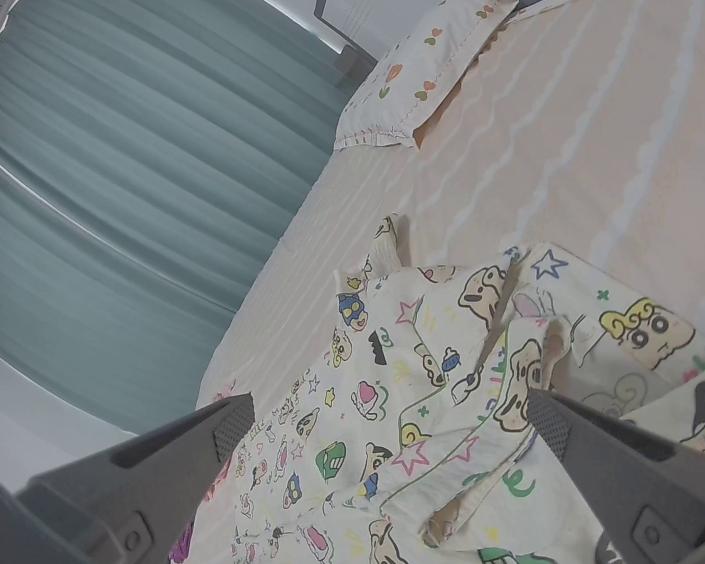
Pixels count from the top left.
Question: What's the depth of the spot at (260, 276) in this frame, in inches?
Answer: Close to 53.6 in.

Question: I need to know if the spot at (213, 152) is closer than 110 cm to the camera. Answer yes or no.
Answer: No.

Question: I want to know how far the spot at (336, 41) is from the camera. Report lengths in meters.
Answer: Close to 1.153 m.

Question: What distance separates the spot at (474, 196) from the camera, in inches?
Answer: It's roughly 11.0 in from the lens.

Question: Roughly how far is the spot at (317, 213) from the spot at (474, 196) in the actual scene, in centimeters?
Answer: Close to 69.8 cm.

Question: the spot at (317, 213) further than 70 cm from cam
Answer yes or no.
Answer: Yes.

